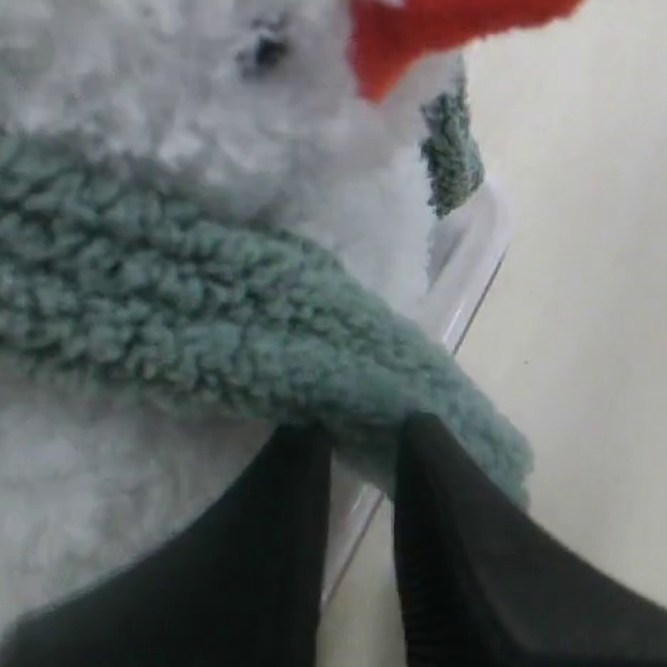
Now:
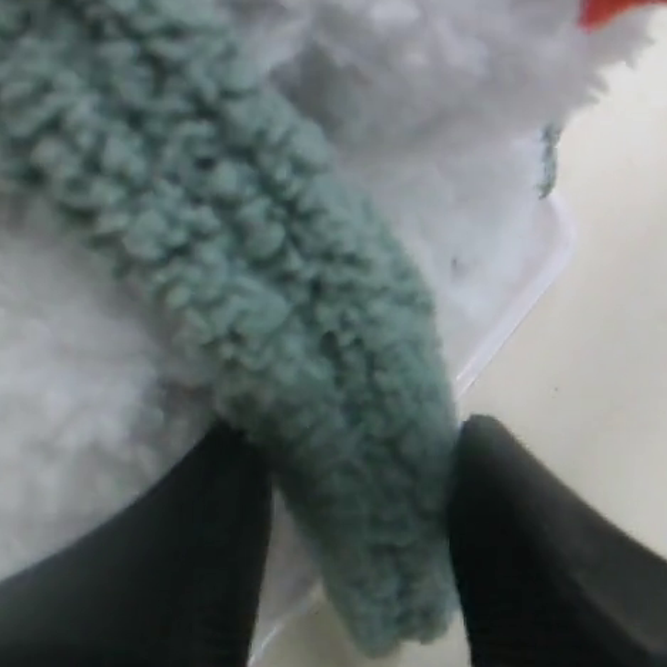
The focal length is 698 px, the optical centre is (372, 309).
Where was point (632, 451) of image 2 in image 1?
[613, 397]
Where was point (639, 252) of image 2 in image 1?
[582, 205]
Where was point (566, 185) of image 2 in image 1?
[497, 163]
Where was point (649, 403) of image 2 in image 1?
[621, 346]
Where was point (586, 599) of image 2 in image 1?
on the gripper
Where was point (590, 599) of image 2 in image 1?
on the gripper
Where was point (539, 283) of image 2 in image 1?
[490, 264]
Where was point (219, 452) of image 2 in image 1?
on the gripper
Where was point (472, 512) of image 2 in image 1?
on the gripper
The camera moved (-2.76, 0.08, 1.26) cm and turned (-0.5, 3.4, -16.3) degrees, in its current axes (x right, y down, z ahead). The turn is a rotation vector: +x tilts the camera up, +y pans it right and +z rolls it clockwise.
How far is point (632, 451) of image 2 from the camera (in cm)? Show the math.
Match in image 1: (613, 397)
Lens distortion: small
With the camera's turn undone = (613, 397) rotated by (0.5, -3.4, 16.3) degrees = (535, 447)
Shift in x = 535 - 632 = -97 px
Pixels from centre = 535 - 372 = 163 px
Depth = (focal length × move right - pixels from centre × move ahead) / shift = (698 × (-2.76) - 163 × 1.26) / (-97) = (-1926.48 - 205.38) / (-97) = -2131.86 / (-97) = 22.0 cm
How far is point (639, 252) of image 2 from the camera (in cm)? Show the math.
Match in image 1: (582, 205)
Lens distortion: small
With the camera's turn undone = (582, 205) rotated by (0.5, -3.4, 16.3) degrees = (559, 257)
Shift in x = 559 - 639 = -80 px
Pixels from centre = 559 - 372 = 187 px
Depth = (focal length × move right - pixels from centre × move ahead) / shift = (698 × (-2.76) - 187 × 1.26) / (-80) = (-1926.48 - 235.62) / (-80) = -2162.1 / (-80) = 27.0 cm
